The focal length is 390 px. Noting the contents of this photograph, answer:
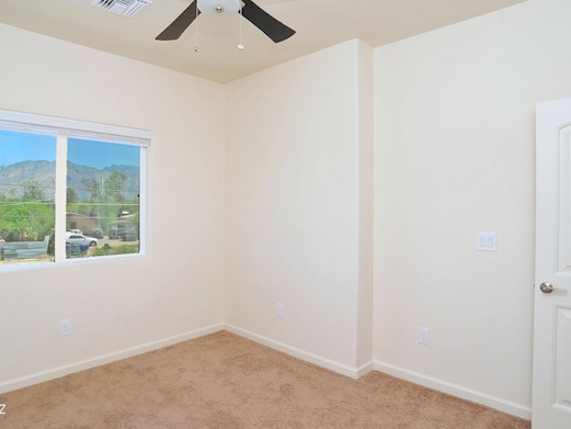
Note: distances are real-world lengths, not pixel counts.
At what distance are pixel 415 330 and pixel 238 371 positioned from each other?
57.6 inches

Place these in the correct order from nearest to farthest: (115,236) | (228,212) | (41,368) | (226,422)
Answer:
(226,422), (41,368), (115,236), (228,212)

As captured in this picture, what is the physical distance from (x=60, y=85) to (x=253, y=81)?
1752mm

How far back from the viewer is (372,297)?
131 inches

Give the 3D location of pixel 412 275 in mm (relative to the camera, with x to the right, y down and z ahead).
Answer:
(994, 481, 3114)

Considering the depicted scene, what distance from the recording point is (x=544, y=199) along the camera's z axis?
2377mm

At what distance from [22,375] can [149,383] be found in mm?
938

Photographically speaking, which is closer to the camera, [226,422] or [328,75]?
[226,422]

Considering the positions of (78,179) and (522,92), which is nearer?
(522,92)

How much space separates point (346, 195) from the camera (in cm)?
320

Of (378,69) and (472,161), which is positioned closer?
(472,161)

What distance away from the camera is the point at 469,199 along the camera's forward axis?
283cm

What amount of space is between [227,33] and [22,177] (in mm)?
1955

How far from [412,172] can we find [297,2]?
1.50m

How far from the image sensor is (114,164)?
356 centimetres

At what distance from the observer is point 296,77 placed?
356 cm

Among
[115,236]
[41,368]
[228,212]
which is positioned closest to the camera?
[41,368]

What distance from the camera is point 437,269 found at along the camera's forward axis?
2.98 meters

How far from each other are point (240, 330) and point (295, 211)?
4.80 ft

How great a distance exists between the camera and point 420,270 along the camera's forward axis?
3.07m

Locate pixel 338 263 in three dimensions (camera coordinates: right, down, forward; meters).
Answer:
(0.43, 0.41, 3.26)

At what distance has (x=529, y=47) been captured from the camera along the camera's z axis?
2574 mm

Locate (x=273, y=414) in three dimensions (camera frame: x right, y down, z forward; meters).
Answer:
(-0.08, 1.31, 2.57)
